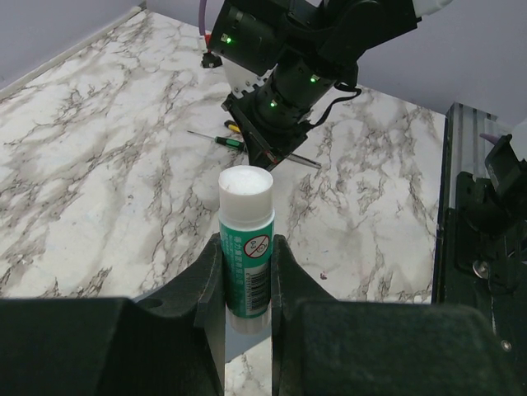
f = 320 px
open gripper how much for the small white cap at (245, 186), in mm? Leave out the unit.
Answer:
16
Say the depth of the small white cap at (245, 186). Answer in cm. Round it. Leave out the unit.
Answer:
10
